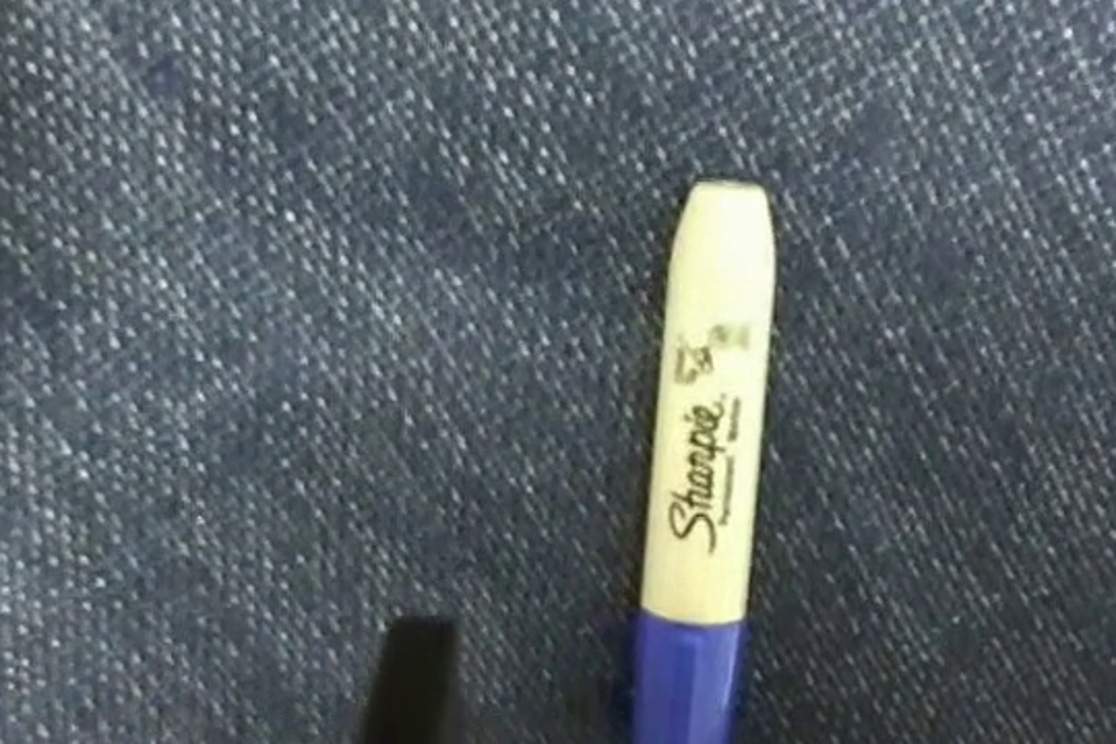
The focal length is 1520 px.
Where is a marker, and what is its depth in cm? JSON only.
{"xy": [726, 244], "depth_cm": 27.8}
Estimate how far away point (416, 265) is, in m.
0.297
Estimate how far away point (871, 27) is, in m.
0.273
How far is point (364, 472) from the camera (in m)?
0.314
